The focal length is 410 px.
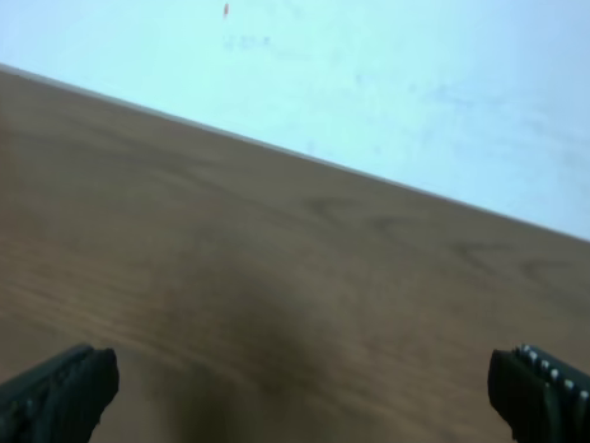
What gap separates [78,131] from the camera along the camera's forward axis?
1.768ft

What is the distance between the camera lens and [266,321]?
399 millimetres

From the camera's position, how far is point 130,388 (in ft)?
1.09

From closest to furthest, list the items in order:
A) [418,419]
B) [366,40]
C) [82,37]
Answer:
[418,419]
[366,40]
[82,37]

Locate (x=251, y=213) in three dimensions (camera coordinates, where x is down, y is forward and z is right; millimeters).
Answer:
(-10, 498, -52)

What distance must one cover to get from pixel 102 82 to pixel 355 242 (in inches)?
16.64

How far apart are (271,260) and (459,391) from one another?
0.23 m

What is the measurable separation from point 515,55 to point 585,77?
0.08 metres

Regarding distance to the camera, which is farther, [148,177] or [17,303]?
[148,177]

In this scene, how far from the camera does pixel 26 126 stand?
1.727 feet

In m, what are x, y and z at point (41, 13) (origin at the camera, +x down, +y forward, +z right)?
(-0.271, 0.545, -0.331)

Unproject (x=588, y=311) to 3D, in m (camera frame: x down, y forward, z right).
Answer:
(0.112, 0.498, 0.365)

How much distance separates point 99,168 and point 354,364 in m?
0.37

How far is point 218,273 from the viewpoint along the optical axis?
428 mm

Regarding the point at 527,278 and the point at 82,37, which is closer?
the point at 527,278

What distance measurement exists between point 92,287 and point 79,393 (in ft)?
1.12

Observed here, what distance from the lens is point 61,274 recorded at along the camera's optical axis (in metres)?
0.39

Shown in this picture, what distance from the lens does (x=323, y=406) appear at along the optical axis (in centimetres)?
35.1

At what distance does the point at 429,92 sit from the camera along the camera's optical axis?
0.51 meters

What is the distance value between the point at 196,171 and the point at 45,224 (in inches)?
7.09

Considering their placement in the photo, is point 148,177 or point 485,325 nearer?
point 485,325

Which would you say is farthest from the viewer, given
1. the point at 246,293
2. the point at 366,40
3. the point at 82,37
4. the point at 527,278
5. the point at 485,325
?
the point at 82,37

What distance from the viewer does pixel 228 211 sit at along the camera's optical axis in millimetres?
492
